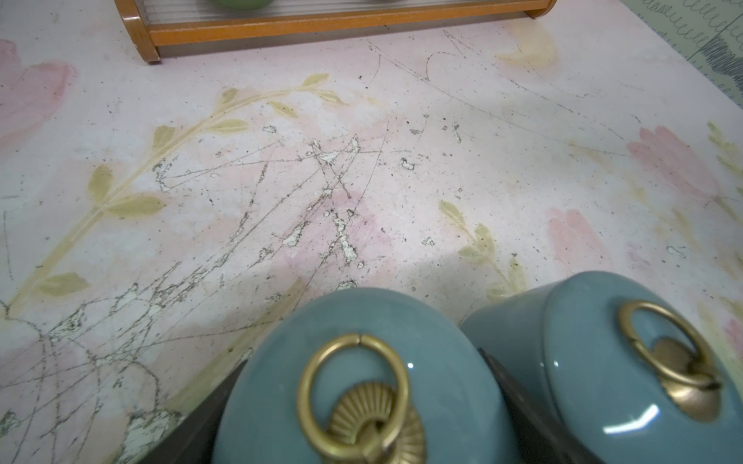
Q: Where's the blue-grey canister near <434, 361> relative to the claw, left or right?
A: right
